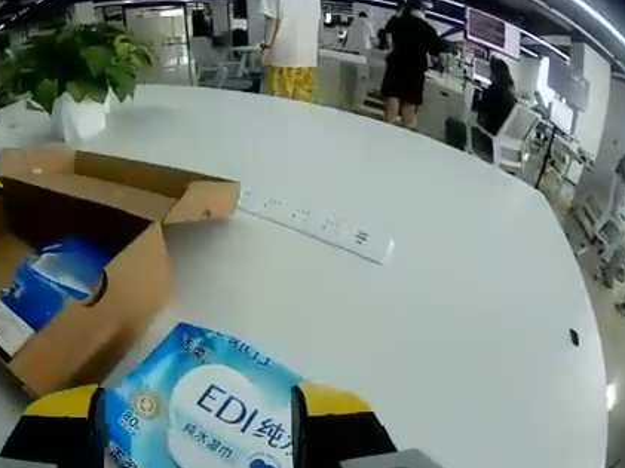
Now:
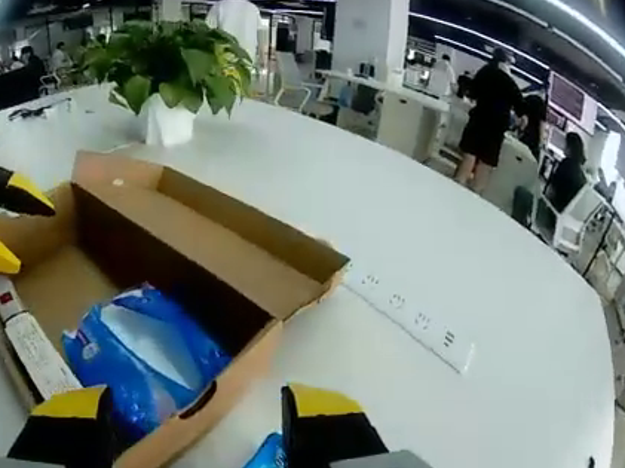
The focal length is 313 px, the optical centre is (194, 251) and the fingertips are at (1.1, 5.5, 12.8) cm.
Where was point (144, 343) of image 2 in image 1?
[63, 275]
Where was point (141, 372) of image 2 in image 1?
[60, 293]
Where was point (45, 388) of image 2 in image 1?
out of view
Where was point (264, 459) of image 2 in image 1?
[173, 344]
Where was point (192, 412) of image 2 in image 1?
[93, 302]
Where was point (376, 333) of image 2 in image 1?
[281, 243]
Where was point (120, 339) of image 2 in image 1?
[44, 275]
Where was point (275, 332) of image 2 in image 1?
[155, 230]
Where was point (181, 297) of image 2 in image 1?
[93, 240]
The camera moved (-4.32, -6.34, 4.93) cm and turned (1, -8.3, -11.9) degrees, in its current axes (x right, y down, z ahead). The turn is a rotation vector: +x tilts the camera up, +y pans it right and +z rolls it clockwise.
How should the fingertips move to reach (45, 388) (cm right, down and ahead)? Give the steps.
Match in image 1: out of view, so can't triangulate
Estimated depth ≈ 17.6 cm
Right of the camera ≈ -9.9 cm
Down from the camera ≈ 9.0 cm
From the fingertips = (right, down, depth) − fingertips = (-9.9, 9.0, 17.6) − (1.1, 5.5, 12.8) = (-11.0, 3.5, 4.8) cm
Is that point where the fingertips would close? no
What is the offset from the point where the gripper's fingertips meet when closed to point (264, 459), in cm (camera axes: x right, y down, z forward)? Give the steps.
Match in image 1: (173, 344)
Lens distortion: too large to triangulate
Estimated depth ≈ 16.1 cm
Right of the camera ≈ 4.4 cm
Down from the camera ≈ 13.0 cm
From the fingertips = (right, down, depth) − fingertips = (4.4, 13.0, 16.1) − (1.1, 5.5, 12.8) = (3.3, 7.5, 3.3) cm
Is that point where the fingertips would close? no
